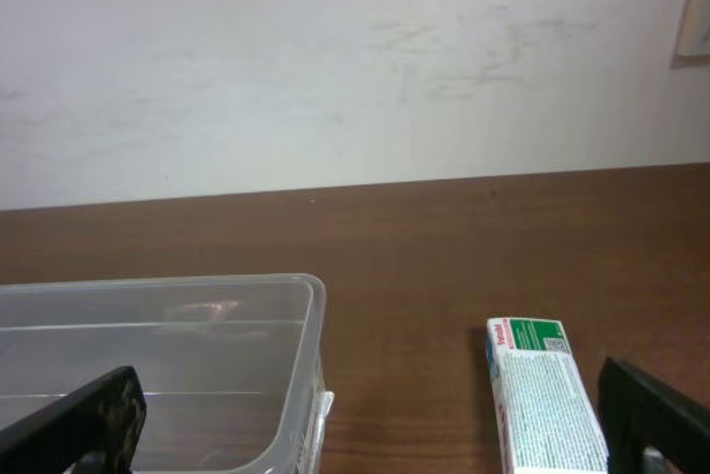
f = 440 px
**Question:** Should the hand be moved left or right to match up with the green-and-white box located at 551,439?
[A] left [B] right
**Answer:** B

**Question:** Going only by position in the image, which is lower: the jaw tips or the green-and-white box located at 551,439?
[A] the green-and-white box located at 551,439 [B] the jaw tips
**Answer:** A

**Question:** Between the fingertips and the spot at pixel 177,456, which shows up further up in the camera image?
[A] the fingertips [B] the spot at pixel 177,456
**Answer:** A

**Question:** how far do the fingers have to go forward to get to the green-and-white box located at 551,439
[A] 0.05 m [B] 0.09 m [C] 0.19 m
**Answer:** B

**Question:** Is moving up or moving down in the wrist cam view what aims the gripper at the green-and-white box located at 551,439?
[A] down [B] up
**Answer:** A

